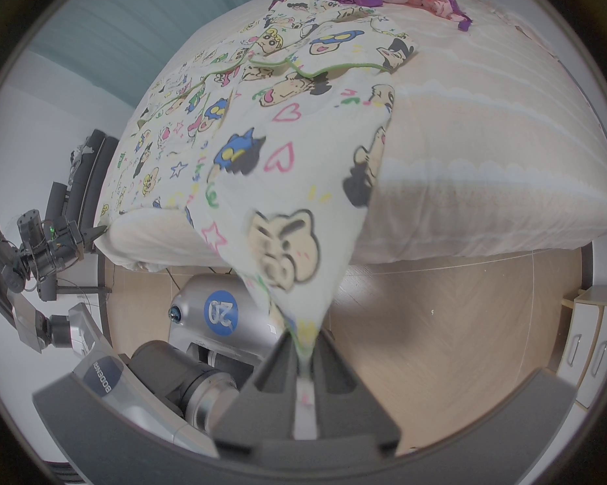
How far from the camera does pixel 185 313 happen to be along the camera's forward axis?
33.0 cm

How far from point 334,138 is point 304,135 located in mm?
19

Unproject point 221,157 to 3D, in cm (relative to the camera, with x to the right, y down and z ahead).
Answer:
(-6.5, -6.7, 11.7)

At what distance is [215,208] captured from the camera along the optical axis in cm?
11.1

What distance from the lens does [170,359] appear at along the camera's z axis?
0.628ft

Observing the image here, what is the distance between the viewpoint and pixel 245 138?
111 millimetres

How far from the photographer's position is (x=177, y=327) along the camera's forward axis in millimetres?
332

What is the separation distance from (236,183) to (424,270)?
52.4cm

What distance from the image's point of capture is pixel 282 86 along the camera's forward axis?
0.114 m

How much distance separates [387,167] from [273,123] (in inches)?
3.37

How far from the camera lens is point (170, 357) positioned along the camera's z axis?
194 millimetres

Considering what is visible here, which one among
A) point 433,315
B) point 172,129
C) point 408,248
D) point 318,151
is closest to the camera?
point 318,151

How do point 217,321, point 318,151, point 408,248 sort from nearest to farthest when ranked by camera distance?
point 318,151 < point 408,248 < point 217,321

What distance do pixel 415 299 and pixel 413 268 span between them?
87 millimetres

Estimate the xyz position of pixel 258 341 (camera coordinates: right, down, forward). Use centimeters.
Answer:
(-8.2, 18.4, 28.1)

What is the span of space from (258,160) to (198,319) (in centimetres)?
37.7

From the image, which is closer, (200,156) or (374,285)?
(200,156)

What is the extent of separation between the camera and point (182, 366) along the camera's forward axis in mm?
186

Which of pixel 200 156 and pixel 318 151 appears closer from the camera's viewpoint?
pixel 318 151

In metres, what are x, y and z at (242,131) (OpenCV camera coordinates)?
(-0.049, -0.089, 0.116)

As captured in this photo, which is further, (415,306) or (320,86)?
(415,306)

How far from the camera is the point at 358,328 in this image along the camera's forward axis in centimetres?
45.0
